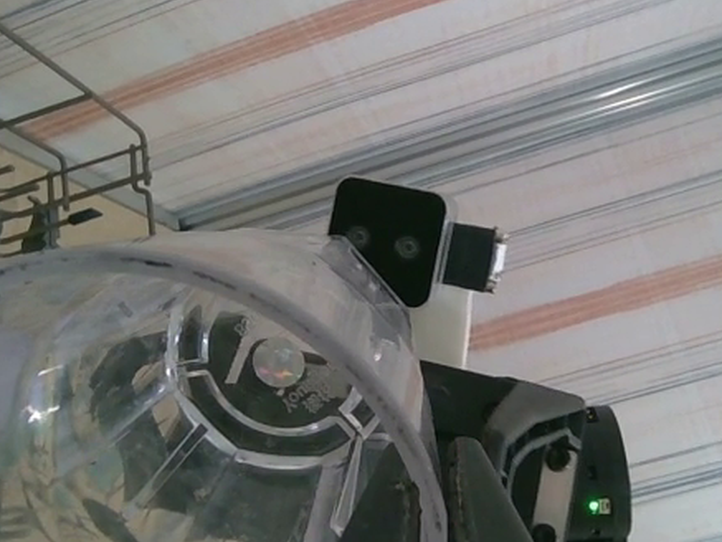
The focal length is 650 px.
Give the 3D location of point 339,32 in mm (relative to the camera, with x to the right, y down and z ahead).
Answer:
(-20, -229, 613)

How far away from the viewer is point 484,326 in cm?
81.6

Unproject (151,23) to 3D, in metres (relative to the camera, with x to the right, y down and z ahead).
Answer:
(-0.177, -0.210, 0.554)

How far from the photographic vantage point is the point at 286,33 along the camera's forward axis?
602 millimetres

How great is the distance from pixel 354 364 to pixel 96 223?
0.696 meters

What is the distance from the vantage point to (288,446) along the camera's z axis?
0.543ft

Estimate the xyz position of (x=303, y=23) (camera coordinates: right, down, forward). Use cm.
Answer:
(-5.3, -22.8, 59.3)

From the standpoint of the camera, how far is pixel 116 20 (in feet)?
1.777

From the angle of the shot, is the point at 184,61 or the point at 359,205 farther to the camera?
the point at 184,61

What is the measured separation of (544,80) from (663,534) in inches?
21.83

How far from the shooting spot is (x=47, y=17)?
0.523 metres

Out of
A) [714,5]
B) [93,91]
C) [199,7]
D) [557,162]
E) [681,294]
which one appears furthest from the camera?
[557,162]

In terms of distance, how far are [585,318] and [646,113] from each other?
28.3cm

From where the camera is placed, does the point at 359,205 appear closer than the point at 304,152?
Yes

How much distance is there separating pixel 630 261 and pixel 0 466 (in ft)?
2.530

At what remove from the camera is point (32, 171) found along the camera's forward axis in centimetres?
63.8

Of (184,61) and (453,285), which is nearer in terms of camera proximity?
(453,285)

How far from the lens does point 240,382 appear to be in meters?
0.166

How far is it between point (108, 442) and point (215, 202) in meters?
0.784

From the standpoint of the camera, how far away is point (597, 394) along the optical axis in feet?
2.507

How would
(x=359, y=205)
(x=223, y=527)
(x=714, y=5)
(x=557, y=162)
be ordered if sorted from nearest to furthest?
(x=223, y=527) < (x=359, y=205) < (x=714, y=5) < (x=557, y=162)

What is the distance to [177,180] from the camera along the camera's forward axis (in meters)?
0.827

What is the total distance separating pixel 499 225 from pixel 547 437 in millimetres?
674
